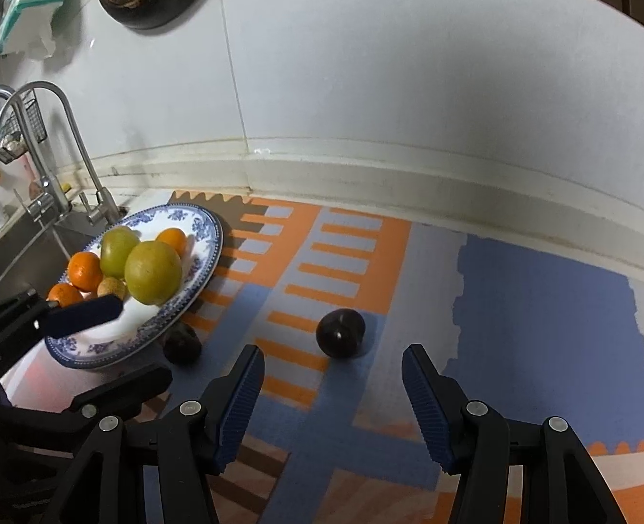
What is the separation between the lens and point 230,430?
7.3cm

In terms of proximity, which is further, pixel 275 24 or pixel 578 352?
pixel 275 24

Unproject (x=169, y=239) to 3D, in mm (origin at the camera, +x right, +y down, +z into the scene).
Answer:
(-137, -21, 242)

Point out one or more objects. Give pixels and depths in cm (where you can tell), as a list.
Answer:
- blue-and-white plate (205, 246): 24.9 cm
- tap (82, 146)
- mat (545, 324): 16.6 cm

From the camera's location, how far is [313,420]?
0.476 feet

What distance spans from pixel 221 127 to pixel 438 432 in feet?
1.149

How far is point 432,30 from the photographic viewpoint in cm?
17.0

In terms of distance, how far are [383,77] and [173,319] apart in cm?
25.3

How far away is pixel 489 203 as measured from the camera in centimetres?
23.8

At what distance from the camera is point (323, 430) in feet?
0.460

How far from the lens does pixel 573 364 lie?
0.139 metres

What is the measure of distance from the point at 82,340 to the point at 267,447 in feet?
0.614

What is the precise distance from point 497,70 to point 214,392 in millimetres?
276

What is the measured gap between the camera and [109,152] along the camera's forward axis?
41.4 cm

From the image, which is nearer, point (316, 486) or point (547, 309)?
point (316, 486)

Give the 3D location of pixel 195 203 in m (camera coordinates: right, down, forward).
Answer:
(-0.150, -0.070, 0.325)

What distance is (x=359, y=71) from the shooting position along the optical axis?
8.60 inches

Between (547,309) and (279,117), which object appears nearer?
(547,309)
